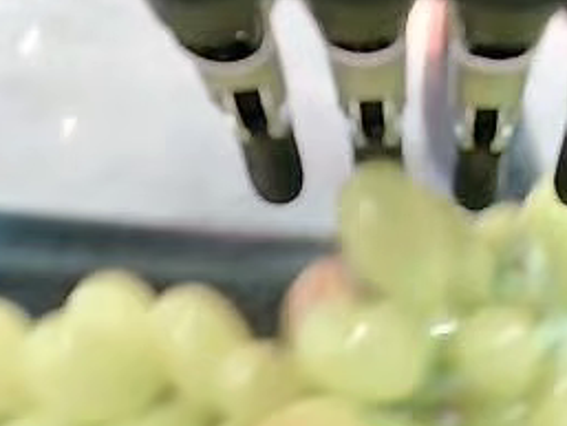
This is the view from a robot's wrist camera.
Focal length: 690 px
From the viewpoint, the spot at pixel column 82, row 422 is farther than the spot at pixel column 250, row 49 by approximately 3.1 cm.
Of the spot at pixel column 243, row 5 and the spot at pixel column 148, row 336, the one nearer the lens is the spot at pixel column 243, row 5.
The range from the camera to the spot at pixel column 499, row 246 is 15.3 cm.
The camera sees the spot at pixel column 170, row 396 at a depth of 15.2 cm.
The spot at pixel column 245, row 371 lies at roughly 14.0 cm from the camera.
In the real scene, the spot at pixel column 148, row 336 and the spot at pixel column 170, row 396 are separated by 1.4 cm, point to point.
